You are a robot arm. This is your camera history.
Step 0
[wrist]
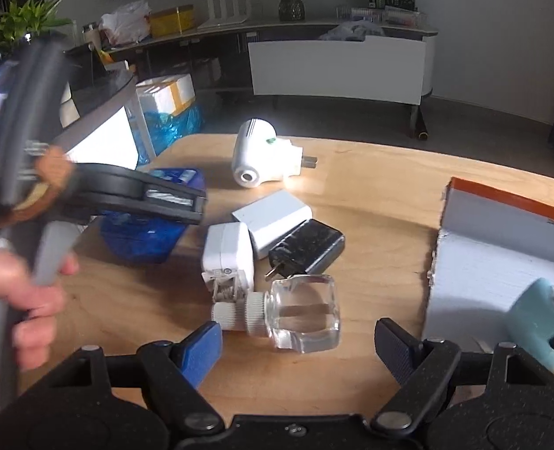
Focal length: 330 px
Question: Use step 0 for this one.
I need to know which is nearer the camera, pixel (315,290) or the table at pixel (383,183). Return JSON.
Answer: {"answer": "pixel (315,290)"}

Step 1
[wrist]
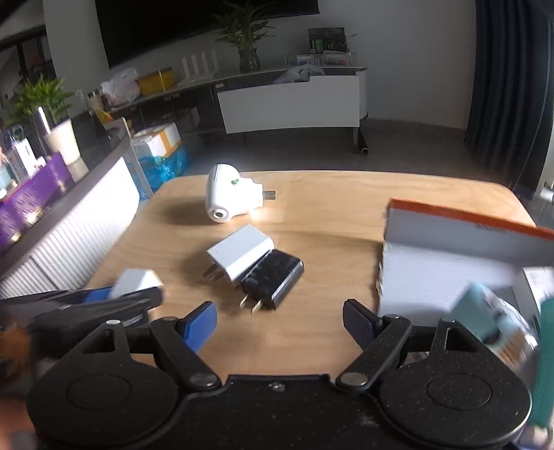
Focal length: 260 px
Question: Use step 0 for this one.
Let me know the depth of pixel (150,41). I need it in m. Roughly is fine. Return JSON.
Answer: {"answer_m": 1.15}

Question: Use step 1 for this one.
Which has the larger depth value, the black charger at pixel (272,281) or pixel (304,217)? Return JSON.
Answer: {"answer": "pixel (304,217)"}

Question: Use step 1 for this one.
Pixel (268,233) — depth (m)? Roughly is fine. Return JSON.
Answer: {"answer_m": 0.26}

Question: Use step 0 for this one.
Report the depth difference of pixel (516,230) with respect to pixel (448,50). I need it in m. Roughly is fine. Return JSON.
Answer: {"answer_m": -0.91}

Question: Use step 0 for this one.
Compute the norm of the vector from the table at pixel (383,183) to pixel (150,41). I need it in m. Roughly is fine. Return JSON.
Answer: {"answer_m": 1.29}

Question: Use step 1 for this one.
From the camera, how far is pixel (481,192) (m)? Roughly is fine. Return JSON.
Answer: {"answer_m": 0.27}

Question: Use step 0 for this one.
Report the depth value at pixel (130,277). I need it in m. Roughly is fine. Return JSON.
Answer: {"answer_m": 0.24}

